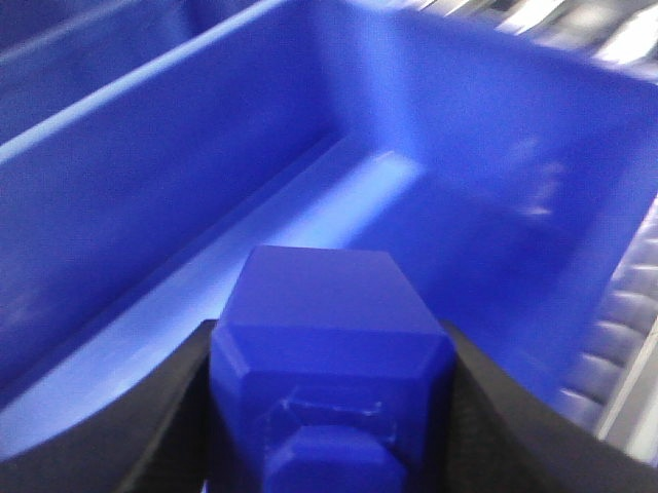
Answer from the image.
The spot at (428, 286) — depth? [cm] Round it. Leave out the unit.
43

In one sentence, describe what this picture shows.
A blue faceted object sits between two dark gripper fingers in front of a larger, blurry blue container with an open top.

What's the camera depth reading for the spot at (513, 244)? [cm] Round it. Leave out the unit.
44

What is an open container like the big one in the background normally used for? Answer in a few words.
Holding or storing items

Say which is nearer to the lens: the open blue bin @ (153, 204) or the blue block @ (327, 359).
blue block

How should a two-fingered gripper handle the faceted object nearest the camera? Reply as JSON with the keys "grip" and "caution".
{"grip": "hold it by opposite sides with even pressure", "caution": "keep it clear of the container walls while moving"}

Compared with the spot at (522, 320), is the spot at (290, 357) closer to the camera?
yes

